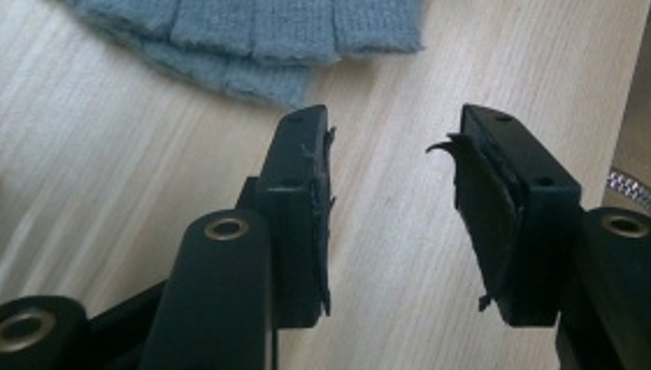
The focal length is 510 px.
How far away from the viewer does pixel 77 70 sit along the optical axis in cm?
15.2

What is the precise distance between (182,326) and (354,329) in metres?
0.100

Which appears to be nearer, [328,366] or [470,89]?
[328,366]

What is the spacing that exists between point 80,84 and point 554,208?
0.443 feet

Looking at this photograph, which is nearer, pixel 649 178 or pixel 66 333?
pixel 66 333

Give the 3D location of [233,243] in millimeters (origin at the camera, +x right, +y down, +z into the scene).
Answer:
(-13, 8, 73)

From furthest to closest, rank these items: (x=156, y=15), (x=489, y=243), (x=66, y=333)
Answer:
(x=156, y=15) > (x=489, y=243) > (x=66, y=333)

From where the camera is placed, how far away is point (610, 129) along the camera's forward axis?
17.8 centimetres

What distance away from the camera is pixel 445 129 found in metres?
0.168

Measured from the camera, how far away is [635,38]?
0.186 metres

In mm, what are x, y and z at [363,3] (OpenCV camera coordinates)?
(12, -55, 149)

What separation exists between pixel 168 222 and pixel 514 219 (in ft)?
0.337

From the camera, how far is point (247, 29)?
0.488 ft

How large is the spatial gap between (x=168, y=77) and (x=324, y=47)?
4.9 cm

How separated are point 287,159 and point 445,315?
94mm

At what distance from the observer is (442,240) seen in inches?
6.35

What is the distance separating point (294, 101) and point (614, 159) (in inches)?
4.86

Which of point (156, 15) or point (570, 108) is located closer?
point (156, 15)

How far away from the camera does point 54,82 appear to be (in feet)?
0.493

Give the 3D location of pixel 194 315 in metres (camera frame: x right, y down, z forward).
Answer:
(-0.015, 0.015, 0.061)

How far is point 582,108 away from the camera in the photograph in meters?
0.177

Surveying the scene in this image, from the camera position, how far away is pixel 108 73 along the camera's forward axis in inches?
6.03

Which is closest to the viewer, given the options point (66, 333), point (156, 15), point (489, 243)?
point (66, 333)
